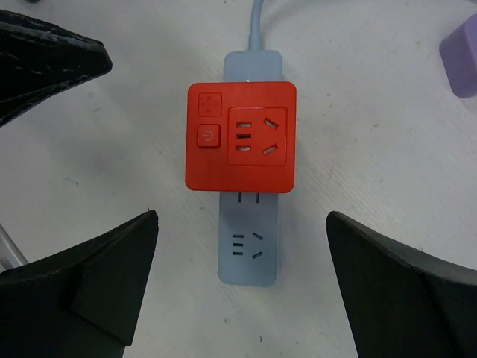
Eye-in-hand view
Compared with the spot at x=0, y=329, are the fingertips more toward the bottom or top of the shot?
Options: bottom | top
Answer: top
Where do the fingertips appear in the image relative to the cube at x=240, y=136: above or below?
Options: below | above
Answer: below
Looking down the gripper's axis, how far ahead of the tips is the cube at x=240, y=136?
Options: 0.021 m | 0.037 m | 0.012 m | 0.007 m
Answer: 0.037 m
